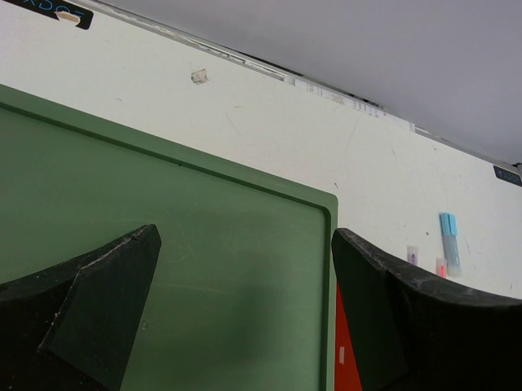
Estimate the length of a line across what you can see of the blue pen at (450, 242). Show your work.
Real size ≈ 11.5 cm
Opposite edges: (447, 213), (454, 276)
Apparent size = √((454 − 447)² + (276 − 213)²) = 63 px
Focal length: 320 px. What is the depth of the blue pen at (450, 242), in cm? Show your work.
Distance = focal length × real size / apparent size = 320 × 11.5 / 63 = 58.4 cm
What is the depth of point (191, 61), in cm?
46.9
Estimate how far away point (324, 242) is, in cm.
19.1
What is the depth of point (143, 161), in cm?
16.0
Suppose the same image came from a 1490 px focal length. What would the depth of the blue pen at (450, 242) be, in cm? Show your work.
Distance = focal length × real size / apparent size = 1490 × 11.5 / 63 = 272.0 cm
